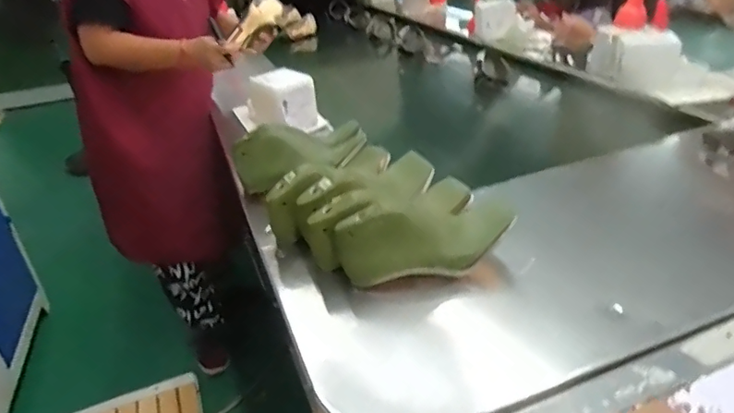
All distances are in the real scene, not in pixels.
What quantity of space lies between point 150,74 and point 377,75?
3.795ft

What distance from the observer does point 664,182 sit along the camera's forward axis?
1.155 m

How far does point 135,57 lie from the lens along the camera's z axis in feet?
3.935

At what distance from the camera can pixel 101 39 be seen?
3.926 feet

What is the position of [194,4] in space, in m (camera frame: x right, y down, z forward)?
(-0.428, -0.502, 1.310)

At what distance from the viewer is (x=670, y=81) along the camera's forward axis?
1.232 m

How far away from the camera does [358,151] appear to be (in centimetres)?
91.4

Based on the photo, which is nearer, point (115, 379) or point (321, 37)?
point (115, 379)

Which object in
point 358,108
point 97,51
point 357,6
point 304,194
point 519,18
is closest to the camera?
point 304,194

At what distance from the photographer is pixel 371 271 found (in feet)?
2.151

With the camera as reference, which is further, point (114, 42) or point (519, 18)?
point (519, 18)

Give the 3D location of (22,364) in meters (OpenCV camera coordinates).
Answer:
(-1.001, 0.459, 1.525)

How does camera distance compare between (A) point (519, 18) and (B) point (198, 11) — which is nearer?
(B) point (198, 11)

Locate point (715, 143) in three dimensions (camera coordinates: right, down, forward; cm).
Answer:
(61.5, -11.1, 90.6)

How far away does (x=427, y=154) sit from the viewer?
7.035 feet

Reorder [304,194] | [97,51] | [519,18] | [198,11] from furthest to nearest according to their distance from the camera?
1. [519,18]
2. [198,11]
3. [97,51]
4. [304,194]

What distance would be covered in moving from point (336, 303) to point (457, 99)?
1454 mm

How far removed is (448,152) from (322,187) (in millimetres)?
1469

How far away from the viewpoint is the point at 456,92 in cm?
196.6

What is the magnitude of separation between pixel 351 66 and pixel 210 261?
1090 millimetres

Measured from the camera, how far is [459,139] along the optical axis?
2.099m

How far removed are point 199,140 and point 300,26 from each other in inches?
44.09

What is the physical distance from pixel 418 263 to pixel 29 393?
4.550 ft
